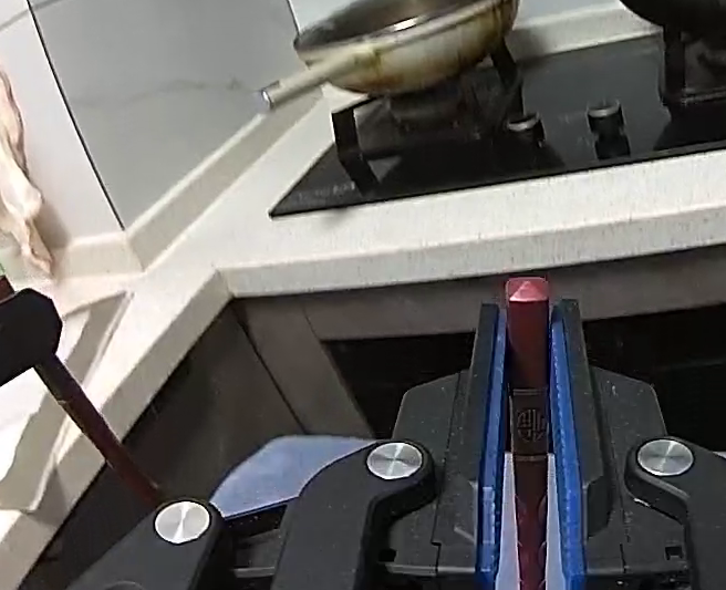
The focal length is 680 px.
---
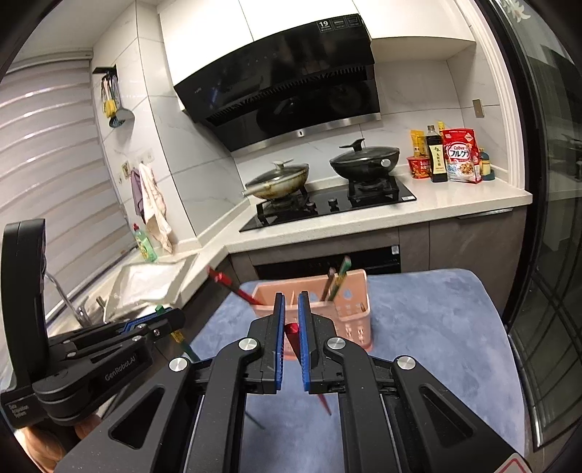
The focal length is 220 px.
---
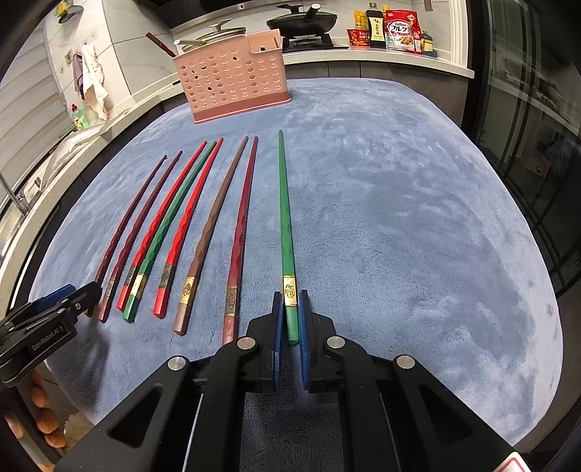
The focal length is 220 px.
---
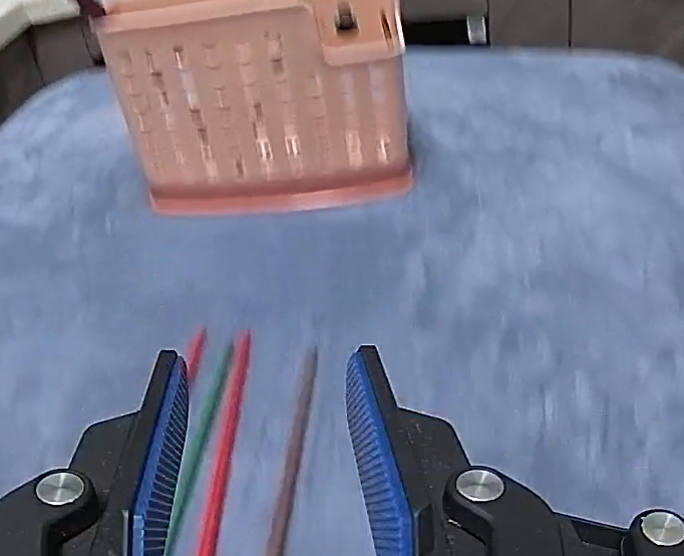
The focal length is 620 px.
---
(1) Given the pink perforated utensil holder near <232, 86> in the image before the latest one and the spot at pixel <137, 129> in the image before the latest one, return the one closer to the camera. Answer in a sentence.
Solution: Weighing the pink perforated utensil holder near <232, 86> in the image before the latest one against the spot at pixel <137, 129> in the image before the latest one for camera distance, the nearer is the pink perforated utensil holder near <232, 86> in the image before the latest one.
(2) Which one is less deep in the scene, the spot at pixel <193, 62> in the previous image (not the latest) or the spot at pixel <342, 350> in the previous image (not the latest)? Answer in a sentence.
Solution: Between the spot at pixel <193, 62> in the previous image (not the latest) and the spot at pixel <342, 350> in the previous image (not the latest), the lens is nearest to the spot at pixel <342, 350> in the previous image (not the latest).
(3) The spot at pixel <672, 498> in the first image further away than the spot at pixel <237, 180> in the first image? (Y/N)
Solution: N
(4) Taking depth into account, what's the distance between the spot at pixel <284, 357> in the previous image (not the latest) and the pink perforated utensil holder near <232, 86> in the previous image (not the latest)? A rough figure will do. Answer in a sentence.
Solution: The real-world distance between the spot at pixel <284, 357> in the previous image (not the latest) and the pink perforated utensil holder near <232, 86> in the previous image (not the latest) is approximately 390 millimeters.
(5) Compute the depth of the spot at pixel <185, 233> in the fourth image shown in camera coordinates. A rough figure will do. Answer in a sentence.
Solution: The distance from the camera to the spot at pixel <185, 233> in the fourth image shown is 406 millimeters.
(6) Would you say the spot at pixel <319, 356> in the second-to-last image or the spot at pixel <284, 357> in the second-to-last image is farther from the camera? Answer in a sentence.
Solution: Between the spot at pixel <319, 356> in the second-to-last image and the spot at pixel <284, 357> in the second-to-last image, the more distant from the lens is the spot at pixel <284, 357> in the second-to-last image.
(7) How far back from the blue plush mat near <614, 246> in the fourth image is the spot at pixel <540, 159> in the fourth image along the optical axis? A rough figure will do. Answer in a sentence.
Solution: The range offset of the spot at pixel <540, 159> in the fourth image beyond the blue plush mat near <614, 246> in the fourth image is 71 millimeters.
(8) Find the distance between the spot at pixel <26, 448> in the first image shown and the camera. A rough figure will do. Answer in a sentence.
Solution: The spot at pixel <26, 448> in the first image shown appears at a camera distance of 594 millimeters.
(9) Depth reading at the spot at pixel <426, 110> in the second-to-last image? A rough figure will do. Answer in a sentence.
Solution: Judging by eye, the spot at pixel <426, 110> in the second-to-last image is 272 millimeters from the camera.
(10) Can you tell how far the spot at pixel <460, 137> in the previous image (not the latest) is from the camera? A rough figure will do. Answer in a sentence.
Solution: Looking through the camera, the spot at pixel <460, 137> in the previous image (not the latest) is about 221 millimeters away.
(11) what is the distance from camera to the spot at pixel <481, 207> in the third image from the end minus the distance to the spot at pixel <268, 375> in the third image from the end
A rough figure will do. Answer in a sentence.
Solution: Relative to the spot at pixel <268, 375> in the third image from the end, the spot at pixel <481, 207> in the third image from the end is further back by 523 millimeters.
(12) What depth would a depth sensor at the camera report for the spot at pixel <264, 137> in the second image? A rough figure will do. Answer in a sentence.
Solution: The image puts the spot at pixel <264, 137> in the second image at a depth of 1162 millimeters.
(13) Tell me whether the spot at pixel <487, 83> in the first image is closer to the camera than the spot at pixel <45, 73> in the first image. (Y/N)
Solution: N
